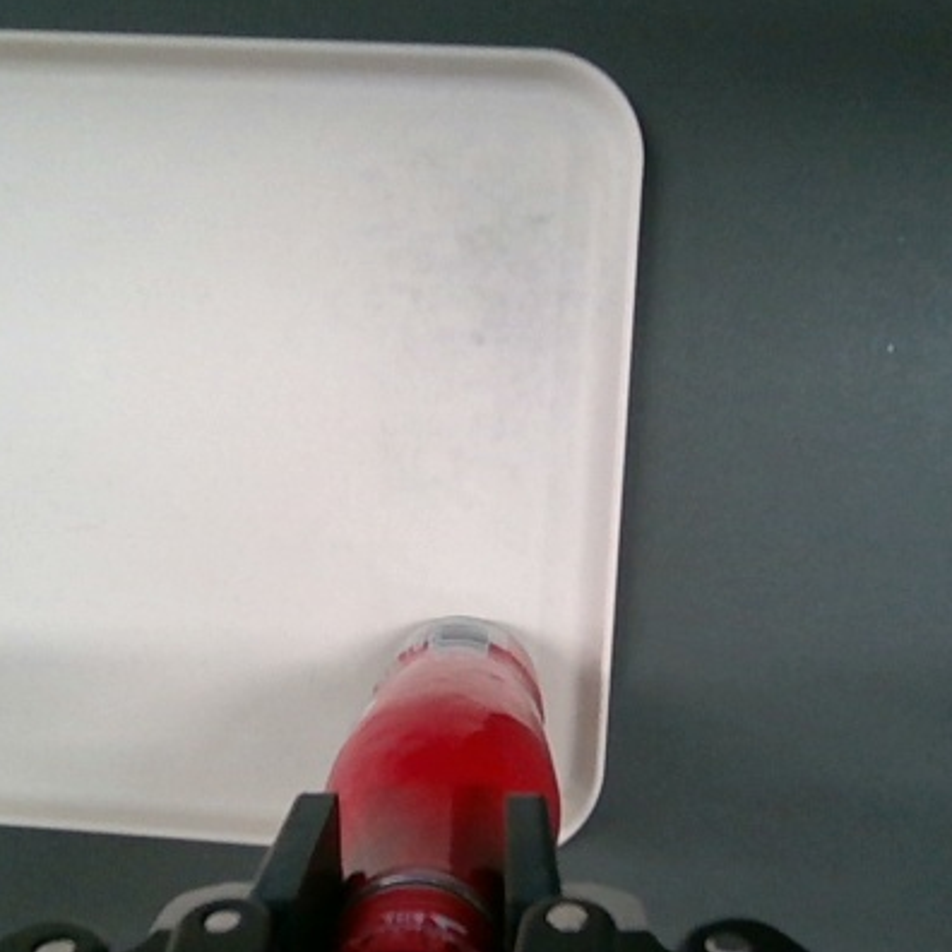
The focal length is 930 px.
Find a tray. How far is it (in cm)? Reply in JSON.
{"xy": [135, 373], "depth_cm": 31.6}
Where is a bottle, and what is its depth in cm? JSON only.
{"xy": [445, 744], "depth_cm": 17.7}
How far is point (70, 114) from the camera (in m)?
0.311
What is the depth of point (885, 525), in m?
0.311
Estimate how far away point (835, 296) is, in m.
0.307
